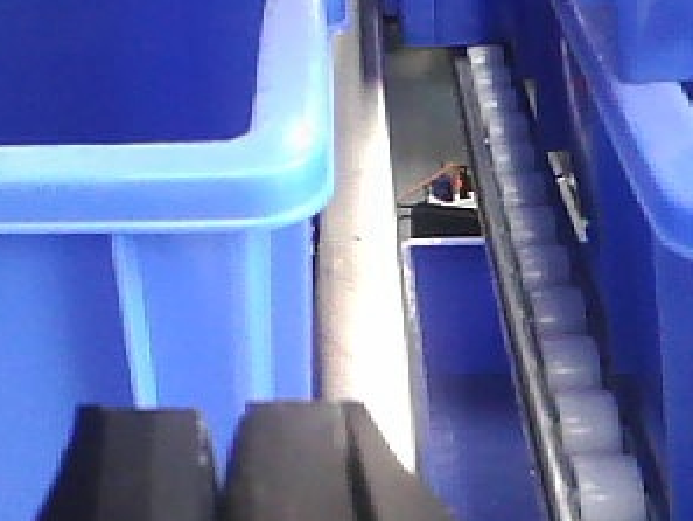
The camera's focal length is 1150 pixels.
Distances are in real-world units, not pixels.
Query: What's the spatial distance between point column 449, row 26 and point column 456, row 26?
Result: 0.5 centimeters.
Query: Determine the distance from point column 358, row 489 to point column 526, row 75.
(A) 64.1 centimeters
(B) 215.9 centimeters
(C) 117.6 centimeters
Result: A
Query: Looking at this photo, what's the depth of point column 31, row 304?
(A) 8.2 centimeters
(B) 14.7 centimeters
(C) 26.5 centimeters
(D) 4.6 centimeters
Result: C
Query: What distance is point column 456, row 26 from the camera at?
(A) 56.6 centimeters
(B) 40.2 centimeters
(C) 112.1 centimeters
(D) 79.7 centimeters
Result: D
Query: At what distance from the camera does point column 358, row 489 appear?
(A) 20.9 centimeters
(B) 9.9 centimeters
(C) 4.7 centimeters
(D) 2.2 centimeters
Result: B
